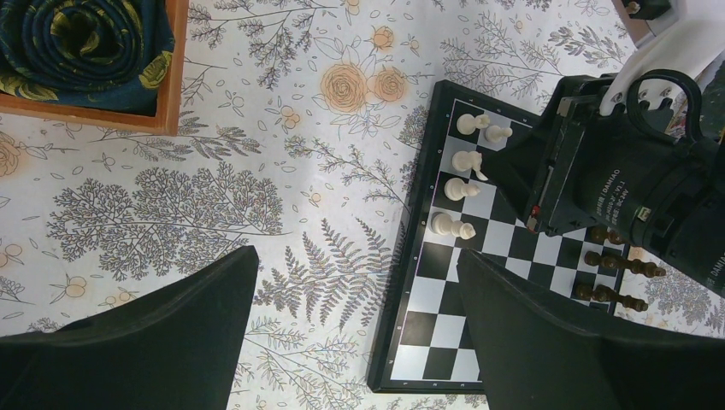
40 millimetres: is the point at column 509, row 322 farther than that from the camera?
Yes
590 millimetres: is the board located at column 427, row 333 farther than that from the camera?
No
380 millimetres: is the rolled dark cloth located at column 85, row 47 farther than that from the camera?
No
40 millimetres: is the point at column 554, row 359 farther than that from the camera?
Yes
